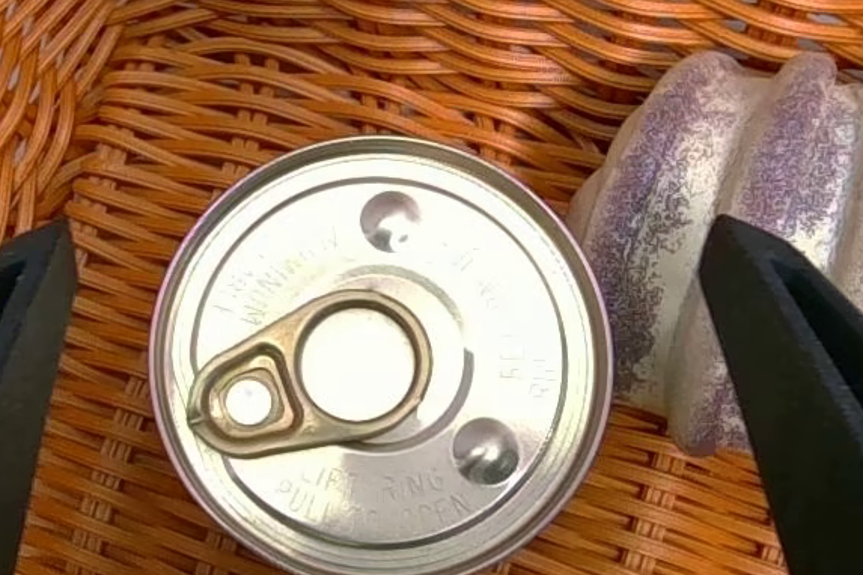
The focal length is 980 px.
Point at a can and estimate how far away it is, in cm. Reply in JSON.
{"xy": [383, 343], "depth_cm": 14.7}
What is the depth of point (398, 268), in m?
0.149
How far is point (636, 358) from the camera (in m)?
0.150
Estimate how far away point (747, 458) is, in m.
0.175
